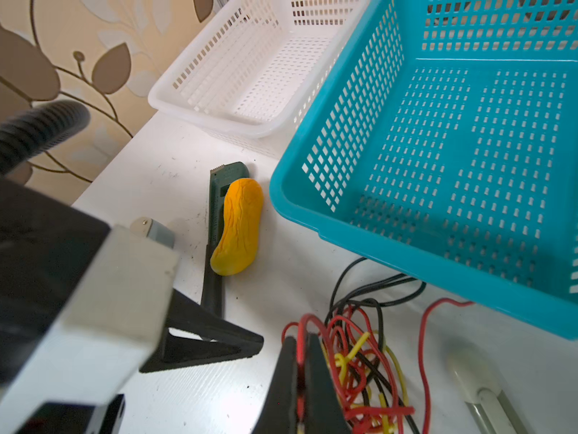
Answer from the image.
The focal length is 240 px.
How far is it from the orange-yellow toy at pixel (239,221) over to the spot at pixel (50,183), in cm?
51cm
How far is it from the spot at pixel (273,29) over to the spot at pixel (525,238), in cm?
51cm
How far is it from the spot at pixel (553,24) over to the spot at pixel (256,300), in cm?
44cm
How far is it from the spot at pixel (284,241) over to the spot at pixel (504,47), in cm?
36cm
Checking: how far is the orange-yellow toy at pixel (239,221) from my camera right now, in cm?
29cm
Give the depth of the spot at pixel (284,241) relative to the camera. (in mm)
302mm
